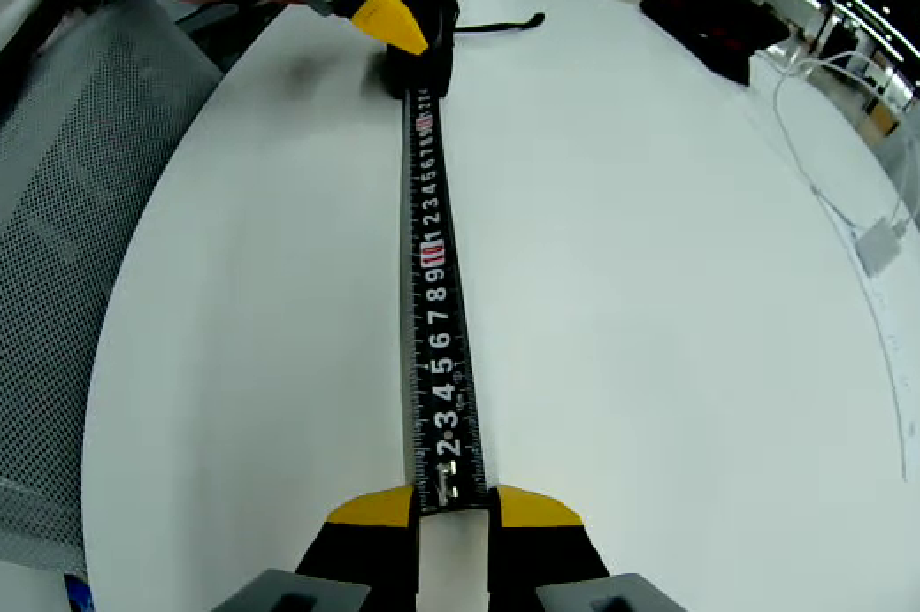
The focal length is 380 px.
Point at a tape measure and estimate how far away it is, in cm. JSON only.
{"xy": [448, 478], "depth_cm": 11.0}
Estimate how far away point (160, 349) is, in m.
0.145
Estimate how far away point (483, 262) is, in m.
0.173
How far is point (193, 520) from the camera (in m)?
0.112
